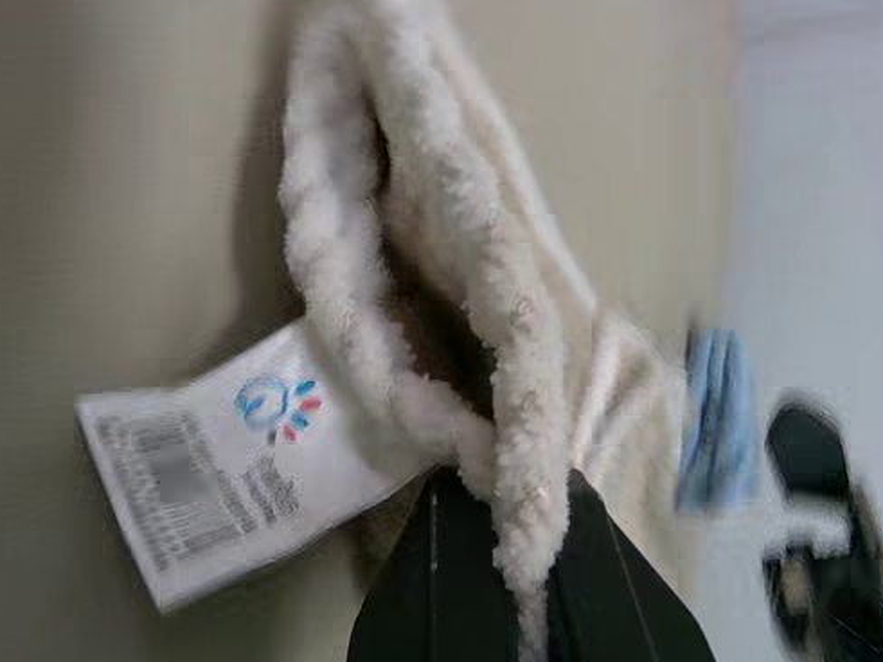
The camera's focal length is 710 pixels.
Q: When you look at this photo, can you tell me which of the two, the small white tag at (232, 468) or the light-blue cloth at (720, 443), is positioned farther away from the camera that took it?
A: the light-blue cloth
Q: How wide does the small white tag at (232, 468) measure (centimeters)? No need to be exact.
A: 3 cm
